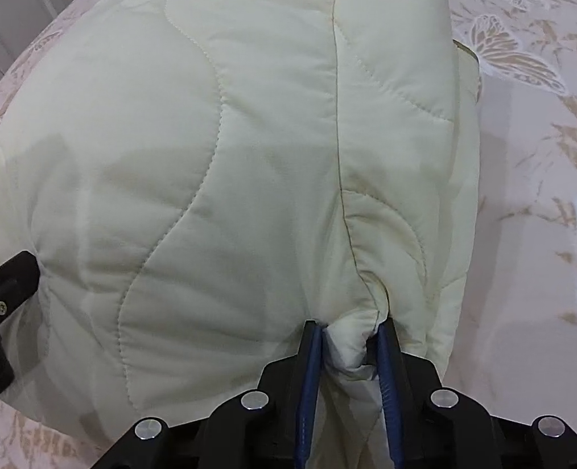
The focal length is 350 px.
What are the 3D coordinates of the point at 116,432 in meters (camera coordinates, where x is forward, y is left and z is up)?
(0.115, 0.074, -0.078)

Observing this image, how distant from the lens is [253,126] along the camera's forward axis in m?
0.101

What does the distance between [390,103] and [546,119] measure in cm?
16.9

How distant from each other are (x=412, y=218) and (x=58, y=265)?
0.121 m

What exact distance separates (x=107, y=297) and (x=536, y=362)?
17.9 cm

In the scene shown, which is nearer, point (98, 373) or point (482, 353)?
point (98, 373)

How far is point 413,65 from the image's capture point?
0.337 ft

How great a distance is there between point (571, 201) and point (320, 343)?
0.563 feet

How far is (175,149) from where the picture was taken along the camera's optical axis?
9.9 cm

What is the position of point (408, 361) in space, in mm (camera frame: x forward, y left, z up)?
(88, -32, -35)

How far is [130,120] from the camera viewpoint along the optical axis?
10.1cm

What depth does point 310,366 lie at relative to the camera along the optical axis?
9.1 cm

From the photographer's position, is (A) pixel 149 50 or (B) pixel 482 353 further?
(B) pixel 482 353

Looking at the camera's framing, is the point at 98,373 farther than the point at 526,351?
No

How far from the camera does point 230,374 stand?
0.111 metres

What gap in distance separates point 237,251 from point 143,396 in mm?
65

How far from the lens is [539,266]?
0.147 m

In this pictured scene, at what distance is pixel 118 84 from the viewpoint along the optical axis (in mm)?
104

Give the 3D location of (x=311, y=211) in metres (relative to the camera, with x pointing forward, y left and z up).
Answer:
(0.105, -0.007, 0.007)

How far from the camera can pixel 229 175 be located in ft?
0.329

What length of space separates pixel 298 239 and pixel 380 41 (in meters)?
0.071
